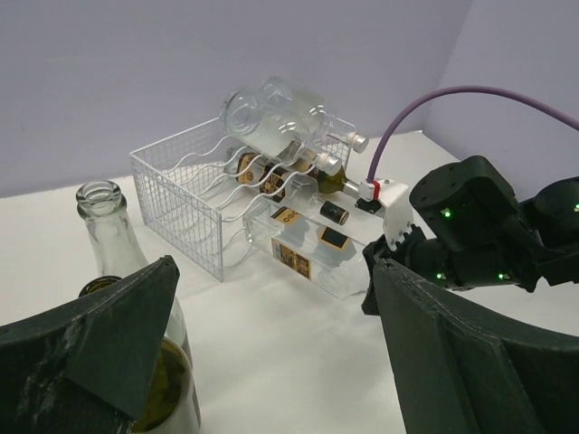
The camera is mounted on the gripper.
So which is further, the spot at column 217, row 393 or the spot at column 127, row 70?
spot at column 127, row 70
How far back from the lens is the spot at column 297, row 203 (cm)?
69.0
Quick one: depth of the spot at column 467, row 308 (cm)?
8.9
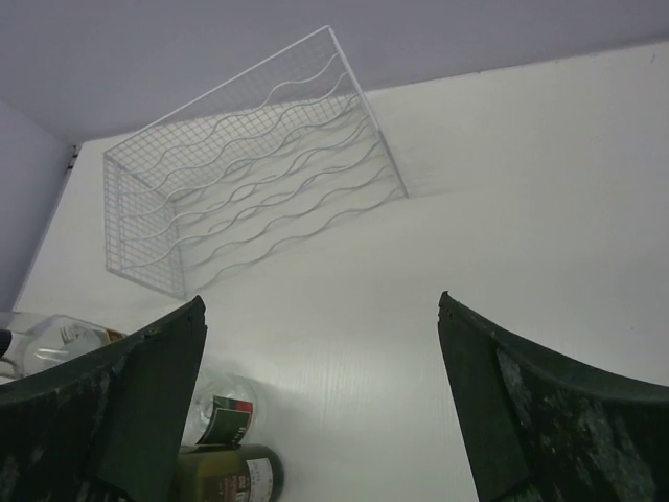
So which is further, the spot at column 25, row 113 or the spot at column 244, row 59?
spot at column 25, row 113
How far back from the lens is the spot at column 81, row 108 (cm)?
79.9
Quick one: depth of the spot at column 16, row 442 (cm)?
6.1
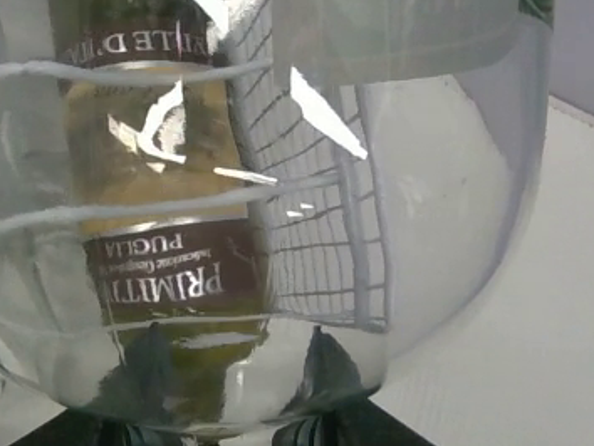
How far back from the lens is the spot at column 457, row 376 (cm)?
34.4
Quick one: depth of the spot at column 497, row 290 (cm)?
35.7
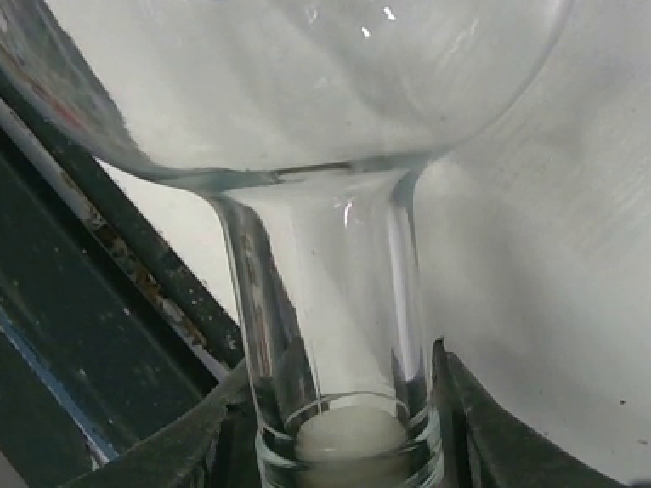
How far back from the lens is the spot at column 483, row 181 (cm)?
15.2
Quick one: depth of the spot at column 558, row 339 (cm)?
15.2
